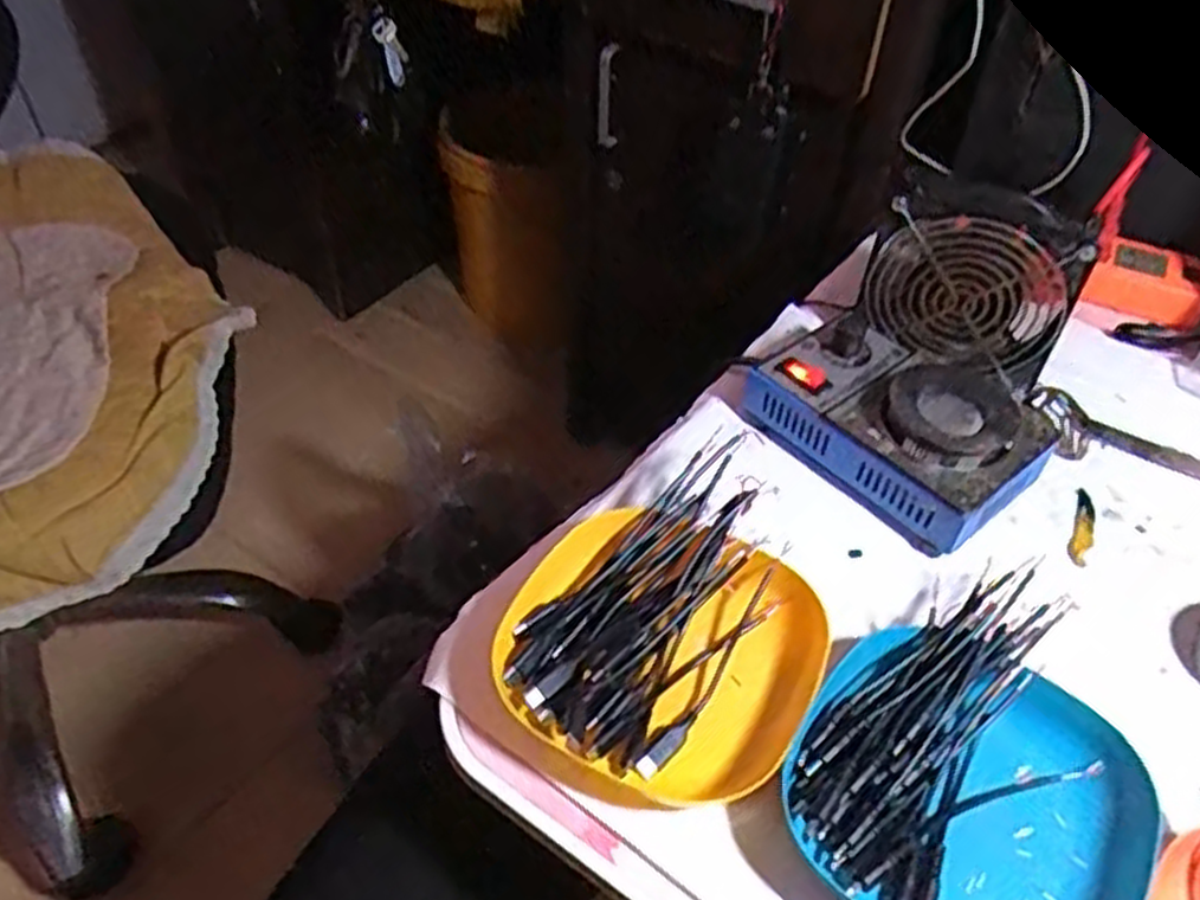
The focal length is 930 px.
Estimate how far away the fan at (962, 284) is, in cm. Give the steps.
Opposite edges: (880, 243), (1069, 316)
Physical size: about 12.2 cm
Size in pixels = sqrt((1069 - 880)^2 + (316 - 243)^2) = 203 px
Depth = focal length * physical size / size in pixels = 930 * 12.2 / 203 = 55.9 cm
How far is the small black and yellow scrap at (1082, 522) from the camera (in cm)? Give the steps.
Opposite edges: (1086, 491), (1074, 564)
Physical size: about 4.2 cm
Size in pixels = sqrt((1086 - 1074)^2 + (564 - 491)^2) = 74 px
Depth = focal length * physical size / size in pixels = 930 * 4.2 / 74 = 52.8 cm
